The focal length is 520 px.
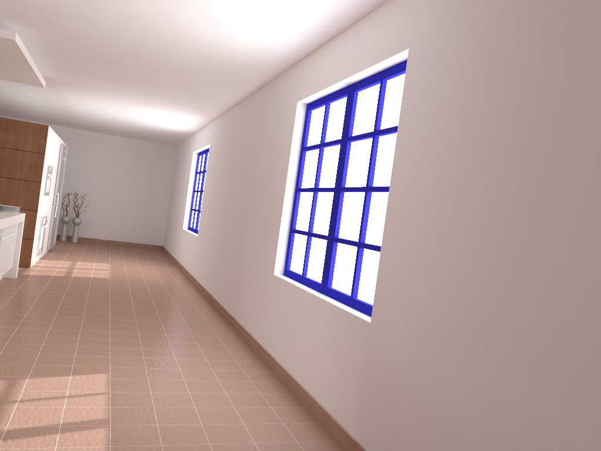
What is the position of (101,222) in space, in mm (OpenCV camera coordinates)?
(-4563, -61, 11956)

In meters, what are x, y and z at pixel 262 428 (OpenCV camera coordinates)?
(-0.22, 1.14, 2.92)

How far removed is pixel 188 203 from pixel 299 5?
682 centimetres

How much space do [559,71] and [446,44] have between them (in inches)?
29.0

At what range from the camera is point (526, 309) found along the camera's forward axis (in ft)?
5.72

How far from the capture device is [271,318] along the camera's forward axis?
13.8ft

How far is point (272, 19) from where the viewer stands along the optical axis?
351 cm

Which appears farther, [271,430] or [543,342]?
[271,430]

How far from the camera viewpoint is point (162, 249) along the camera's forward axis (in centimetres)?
1227

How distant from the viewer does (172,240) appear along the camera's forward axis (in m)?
10.8

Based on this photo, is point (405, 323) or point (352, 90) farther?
point (352, 90)

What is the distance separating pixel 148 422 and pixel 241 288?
8.06ft

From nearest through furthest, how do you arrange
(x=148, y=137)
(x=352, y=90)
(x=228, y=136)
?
(x=352, y=90), (x=228, y=136), (x=148, y=137)

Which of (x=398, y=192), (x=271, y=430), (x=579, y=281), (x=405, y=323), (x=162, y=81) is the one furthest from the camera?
(x=162, y=81)

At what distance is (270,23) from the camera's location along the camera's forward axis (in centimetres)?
358

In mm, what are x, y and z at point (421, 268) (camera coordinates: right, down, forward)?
(542, 191, 2340)

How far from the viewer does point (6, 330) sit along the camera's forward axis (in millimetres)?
4126

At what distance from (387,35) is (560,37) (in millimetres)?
1318

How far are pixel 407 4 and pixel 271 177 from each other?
7.35 ft

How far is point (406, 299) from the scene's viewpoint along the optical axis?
2420mm

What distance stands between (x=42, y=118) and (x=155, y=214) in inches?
124

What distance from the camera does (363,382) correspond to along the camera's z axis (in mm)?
2697

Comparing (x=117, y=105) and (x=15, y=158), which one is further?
(x=117, y=105)
